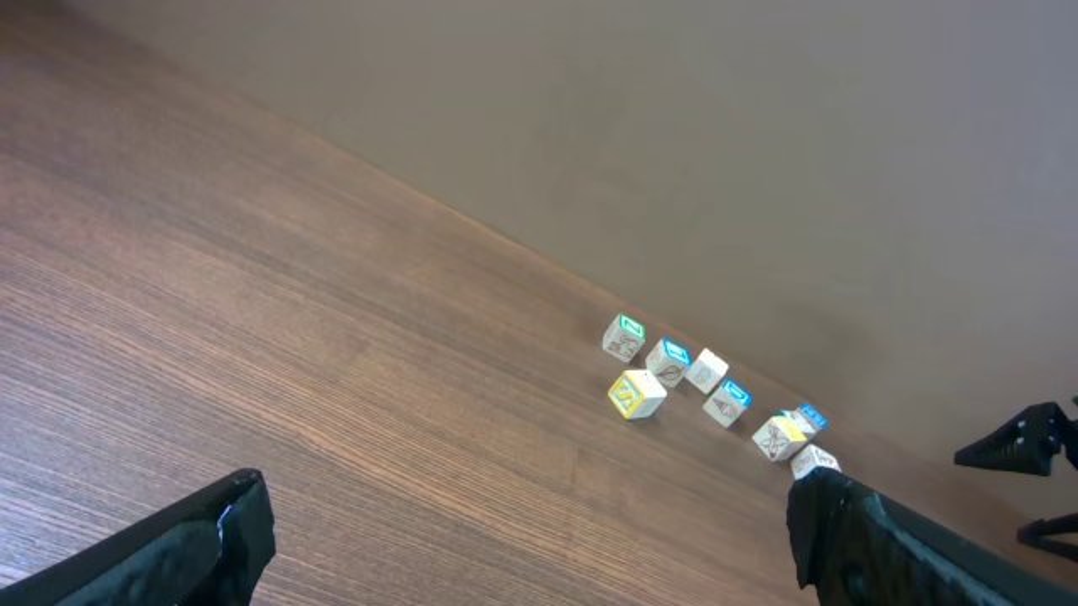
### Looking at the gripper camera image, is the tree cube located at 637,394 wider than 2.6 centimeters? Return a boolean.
True

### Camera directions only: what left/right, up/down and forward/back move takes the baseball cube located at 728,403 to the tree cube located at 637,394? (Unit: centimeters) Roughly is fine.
Left 10 centimeters, up 2 centimeters, back 7 centimeters.

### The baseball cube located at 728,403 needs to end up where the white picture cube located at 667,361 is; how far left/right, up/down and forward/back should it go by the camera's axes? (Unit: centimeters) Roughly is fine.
Left 6 centimeters, up 4 centimeters, forward 0 centimeters.

